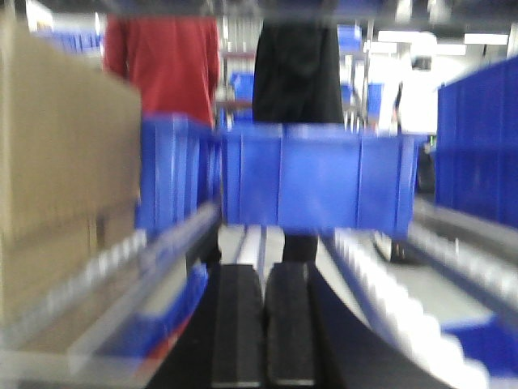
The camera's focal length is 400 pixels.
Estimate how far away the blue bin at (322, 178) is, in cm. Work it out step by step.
Physical size: about 31.8 cm
Opposite edges: (223, 175), (414, 182)
Size in the image = sqrt((414 - 223)^2 + (182 - 175)^2) = 191 px
Depth = focal length * physical size / size in the image = 400 * 31.8 / 191 = 66.6 cm
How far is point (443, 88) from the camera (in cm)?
90.3
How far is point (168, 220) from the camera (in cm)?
65.7
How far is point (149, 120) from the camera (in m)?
0.632
